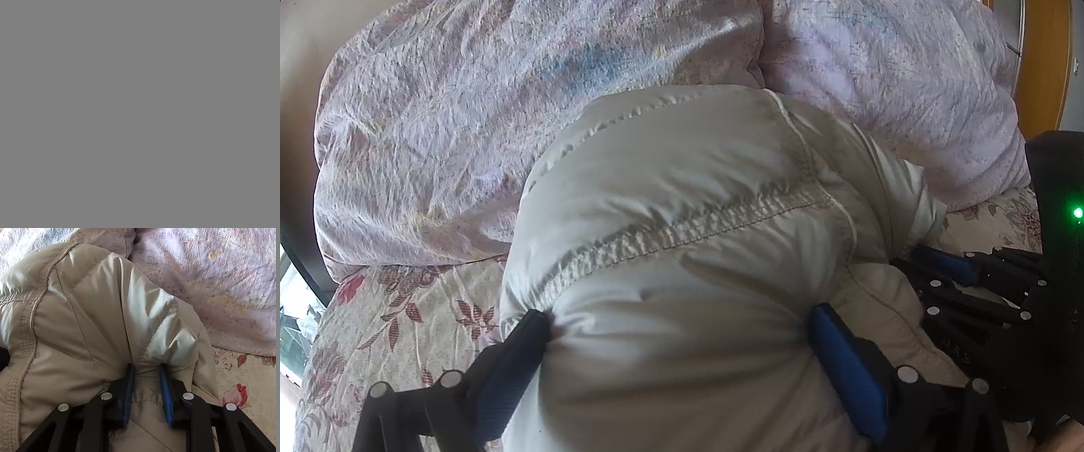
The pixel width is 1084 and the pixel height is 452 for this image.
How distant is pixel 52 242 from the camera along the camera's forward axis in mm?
168

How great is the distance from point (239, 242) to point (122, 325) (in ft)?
0.60

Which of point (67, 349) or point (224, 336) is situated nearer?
point (67, 349)

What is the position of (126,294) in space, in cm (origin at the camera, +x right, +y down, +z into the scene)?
(-0.9, -3.4, 10.2)

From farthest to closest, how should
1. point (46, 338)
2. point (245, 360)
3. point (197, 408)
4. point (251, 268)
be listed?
point (245, 360), point (251, 268), point (46, 338), point (197, 408)

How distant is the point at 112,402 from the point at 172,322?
64 millimetres

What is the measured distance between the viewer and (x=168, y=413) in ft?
0.23

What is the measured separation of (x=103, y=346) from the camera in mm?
102

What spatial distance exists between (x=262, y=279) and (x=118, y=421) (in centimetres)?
22.7

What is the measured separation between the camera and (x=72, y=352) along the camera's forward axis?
92 mm

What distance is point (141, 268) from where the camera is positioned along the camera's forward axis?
0.19 metres

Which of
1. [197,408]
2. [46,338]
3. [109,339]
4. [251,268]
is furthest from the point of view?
[251,268]

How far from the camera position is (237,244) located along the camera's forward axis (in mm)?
119

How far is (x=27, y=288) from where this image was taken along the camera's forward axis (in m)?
0.08

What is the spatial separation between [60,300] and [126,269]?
56 millimetres

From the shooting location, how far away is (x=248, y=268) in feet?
0.42

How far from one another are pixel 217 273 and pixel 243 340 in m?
0.11

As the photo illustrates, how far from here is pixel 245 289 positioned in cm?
14.8

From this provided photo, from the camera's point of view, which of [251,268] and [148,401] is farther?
[251,268]

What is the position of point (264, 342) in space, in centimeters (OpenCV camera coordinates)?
(20.1, 0.6, 16.2)

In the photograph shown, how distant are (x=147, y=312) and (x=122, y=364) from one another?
4.4cm

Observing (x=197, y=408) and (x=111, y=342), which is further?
(x=111, y=342)

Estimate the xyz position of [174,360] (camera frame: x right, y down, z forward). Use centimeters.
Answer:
(2.7, 1.5, 10.1)
